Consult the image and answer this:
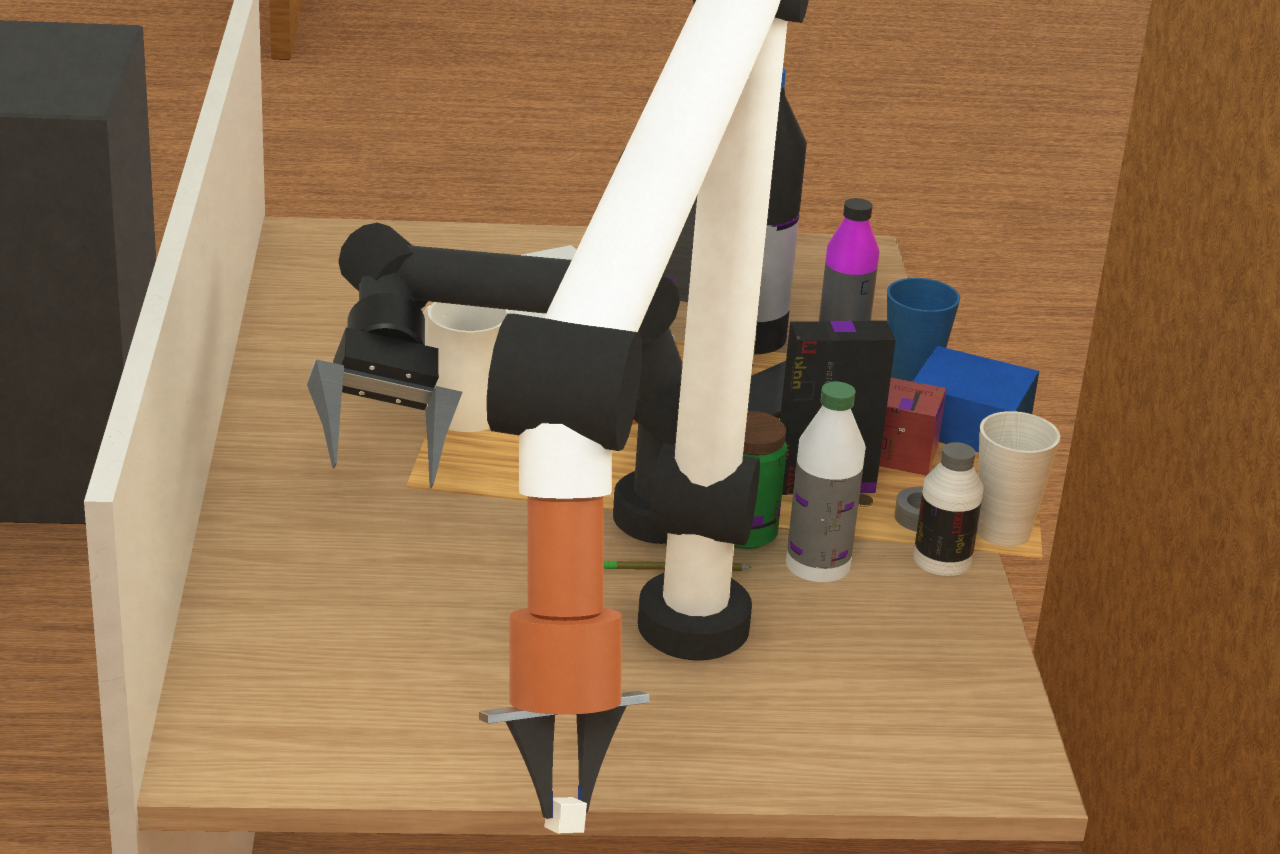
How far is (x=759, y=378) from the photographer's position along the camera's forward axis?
2.389 meters

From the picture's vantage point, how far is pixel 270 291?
8.255 feet

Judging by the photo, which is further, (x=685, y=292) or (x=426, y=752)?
(x=685, y=292)

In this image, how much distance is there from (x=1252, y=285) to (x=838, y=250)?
0.430 m

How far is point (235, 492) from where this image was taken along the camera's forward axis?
2159 millimetres

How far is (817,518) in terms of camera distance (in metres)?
2.052

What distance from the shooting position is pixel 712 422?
1873mm

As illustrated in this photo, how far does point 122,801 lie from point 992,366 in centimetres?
102.7

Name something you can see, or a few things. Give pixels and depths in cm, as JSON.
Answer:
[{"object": "bottle", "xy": [826, 489], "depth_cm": 203.5}]

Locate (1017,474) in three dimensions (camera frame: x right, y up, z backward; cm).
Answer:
(35.1, -4.4, -210.1)

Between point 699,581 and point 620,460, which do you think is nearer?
point 699,581

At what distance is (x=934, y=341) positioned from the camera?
2.381 metres

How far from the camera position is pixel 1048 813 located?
1821 mm

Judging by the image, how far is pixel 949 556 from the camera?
209.2cm

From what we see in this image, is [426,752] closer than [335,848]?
Yes

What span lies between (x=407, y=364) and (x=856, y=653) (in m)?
0.474

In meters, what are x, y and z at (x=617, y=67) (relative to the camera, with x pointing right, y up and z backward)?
(-0.049, 0.790, -4.965)

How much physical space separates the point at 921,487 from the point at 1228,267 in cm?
41.4
